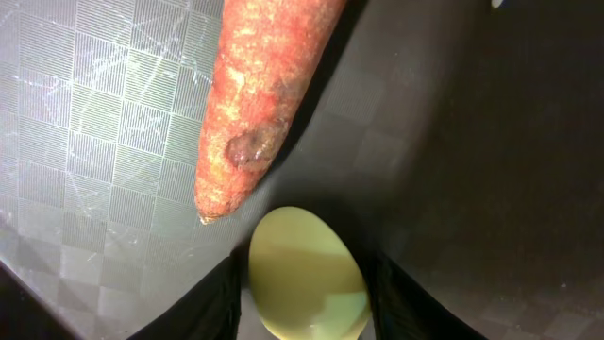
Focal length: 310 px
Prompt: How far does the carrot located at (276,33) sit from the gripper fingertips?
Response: 7.2 cm

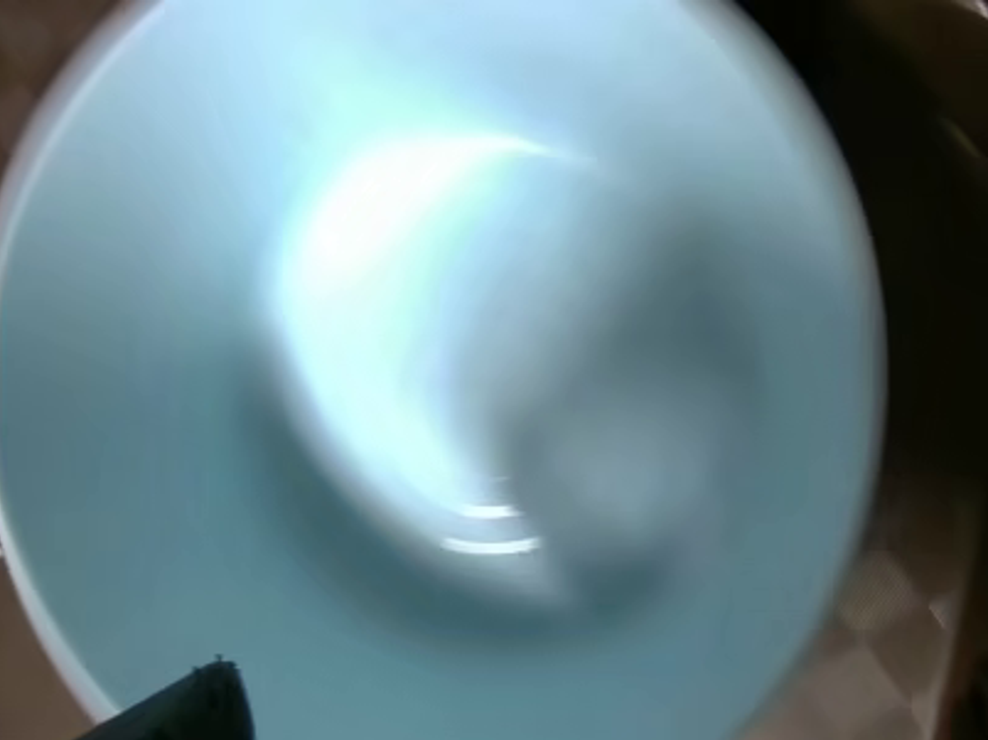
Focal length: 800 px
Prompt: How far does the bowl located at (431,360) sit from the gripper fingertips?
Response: 8.0 cm

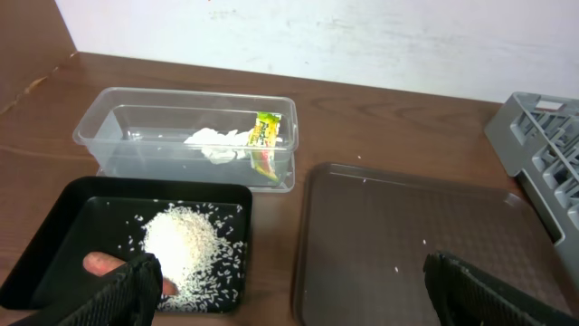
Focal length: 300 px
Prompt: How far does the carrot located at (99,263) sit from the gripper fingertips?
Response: 38.8 cm

